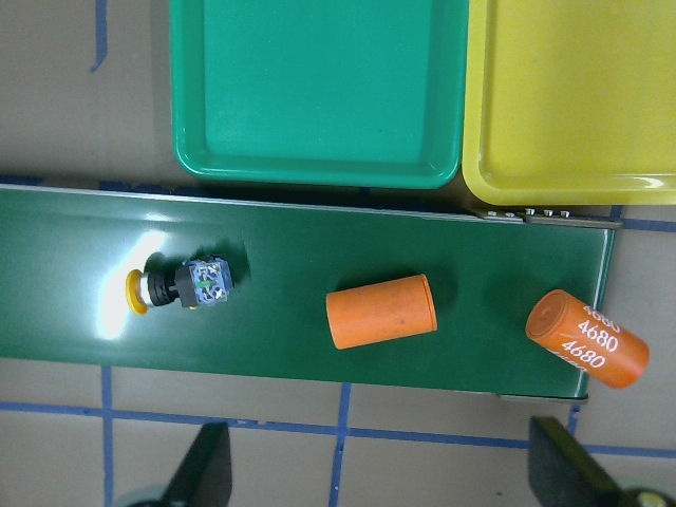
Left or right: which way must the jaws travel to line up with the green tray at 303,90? Left
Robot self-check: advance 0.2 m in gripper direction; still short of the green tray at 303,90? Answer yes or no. Yes
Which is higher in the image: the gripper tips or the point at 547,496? The gripper tips
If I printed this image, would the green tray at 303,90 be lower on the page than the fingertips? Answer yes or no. No
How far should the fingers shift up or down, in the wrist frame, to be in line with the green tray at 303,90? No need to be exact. Up: 0.17 m
